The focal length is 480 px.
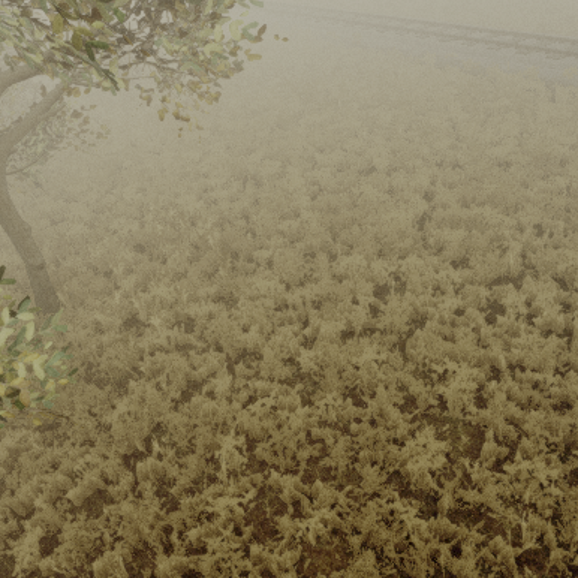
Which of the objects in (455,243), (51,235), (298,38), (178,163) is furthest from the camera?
(298,38)

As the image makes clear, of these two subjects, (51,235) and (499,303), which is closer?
(499,303)

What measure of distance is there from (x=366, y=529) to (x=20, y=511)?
182 inches

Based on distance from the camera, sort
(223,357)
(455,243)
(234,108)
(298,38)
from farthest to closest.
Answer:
1. (298,38)
2. (234,108)
3. (455,243)
4. (223,357)

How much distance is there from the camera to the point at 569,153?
1251cm

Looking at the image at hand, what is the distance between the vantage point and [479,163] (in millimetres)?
12080

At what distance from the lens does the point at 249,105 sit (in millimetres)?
17788

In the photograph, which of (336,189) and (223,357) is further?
(336,189)

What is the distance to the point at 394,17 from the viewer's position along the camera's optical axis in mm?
23701

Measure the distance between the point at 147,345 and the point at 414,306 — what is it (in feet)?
16.1

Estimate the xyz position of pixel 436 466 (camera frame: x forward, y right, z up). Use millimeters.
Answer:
(6641, 1884, -2226)

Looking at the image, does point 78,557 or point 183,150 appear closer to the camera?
point 78,557

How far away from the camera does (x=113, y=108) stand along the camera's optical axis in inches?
732

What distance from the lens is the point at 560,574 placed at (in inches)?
235

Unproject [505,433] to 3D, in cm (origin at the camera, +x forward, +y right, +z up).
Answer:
(728, 305, -198)

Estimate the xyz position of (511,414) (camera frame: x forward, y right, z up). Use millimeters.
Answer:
(7336, 3174, -1731)

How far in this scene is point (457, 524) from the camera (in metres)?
6.48

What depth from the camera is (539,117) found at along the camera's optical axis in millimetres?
14147

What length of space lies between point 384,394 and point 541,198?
6.83 meters

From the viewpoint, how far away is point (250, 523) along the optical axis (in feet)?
21.8

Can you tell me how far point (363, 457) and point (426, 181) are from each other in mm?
7252

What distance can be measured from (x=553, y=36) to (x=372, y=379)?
18331 mm
